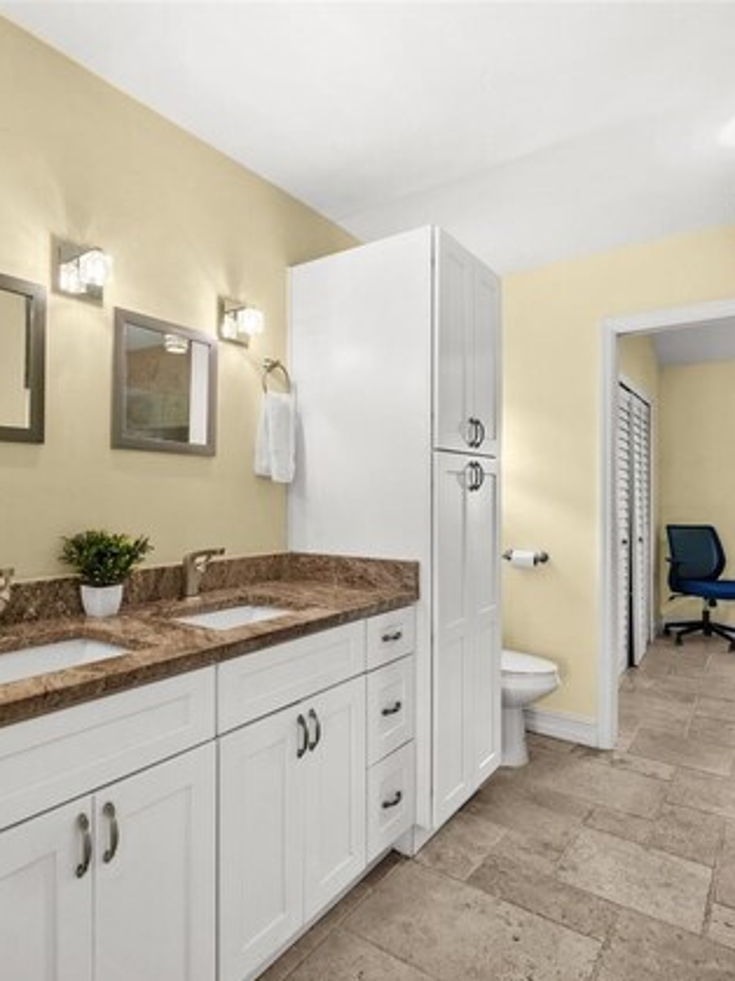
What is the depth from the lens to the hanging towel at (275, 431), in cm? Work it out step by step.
Opposite edges: (281, 391), (273, 482)
Physical size across the view ≈ 34.8 cm
Size in pixels = √((281 - 273)² + (482 - 391)²) = 91 px
Focal length ≈ 630 px
Distance = focal length · physical size / size in pixels = 630 · 34.8 / 91 = 240.9 cm
